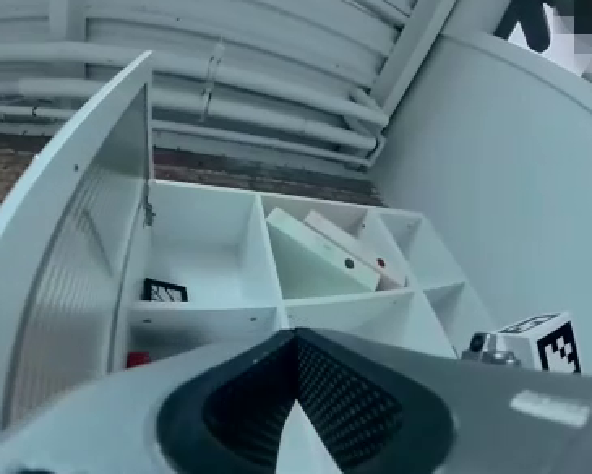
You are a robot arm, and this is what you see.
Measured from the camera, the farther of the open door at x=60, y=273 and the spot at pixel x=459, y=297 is the spot at pixel x=459, y=297.
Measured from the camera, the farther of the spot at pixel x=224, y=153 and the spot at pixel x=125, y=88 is the spot at pixel x=224, y=153.
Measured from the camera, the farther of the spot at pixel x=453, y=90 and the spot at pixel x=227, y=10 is the spot at pixel x=453, y=90.
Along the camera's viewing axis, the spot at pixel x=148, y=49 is 0.949 meters out.
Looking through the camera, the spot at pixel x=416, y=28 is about 1.073 meters away.
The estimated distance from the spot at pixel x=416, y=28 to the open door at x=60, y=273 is 1.803 meters.
